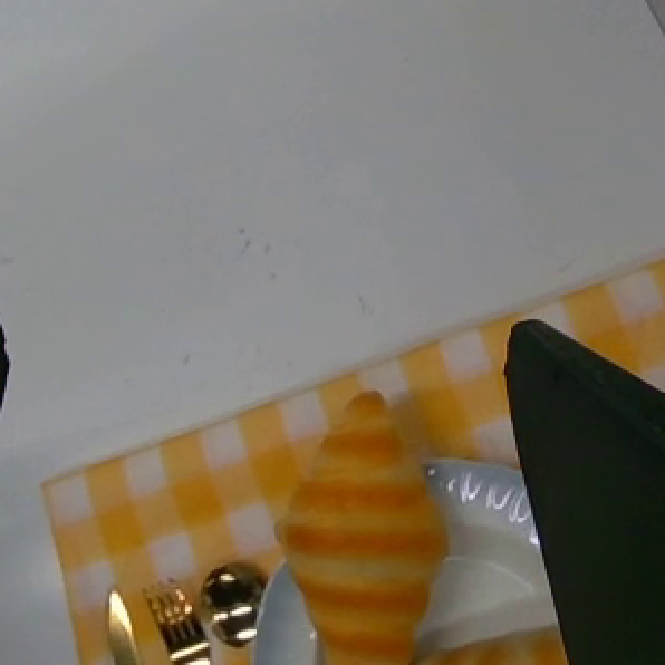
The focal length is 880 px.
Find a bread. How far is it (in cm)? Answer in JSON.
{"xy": [362, 532], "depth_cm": 41.3}
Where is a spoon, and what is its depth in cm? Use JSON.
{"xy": [233, 588], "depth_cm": 48.3}
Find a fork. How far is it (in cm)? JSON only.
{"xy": [172, 612], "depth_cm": 49.8}
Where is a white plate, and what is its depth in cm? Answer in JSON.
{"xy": [492, 588], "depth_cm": 46.1}
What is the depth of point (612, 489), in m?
0.100
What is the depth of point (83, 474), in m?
0.532
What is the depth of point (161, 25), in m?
0.631
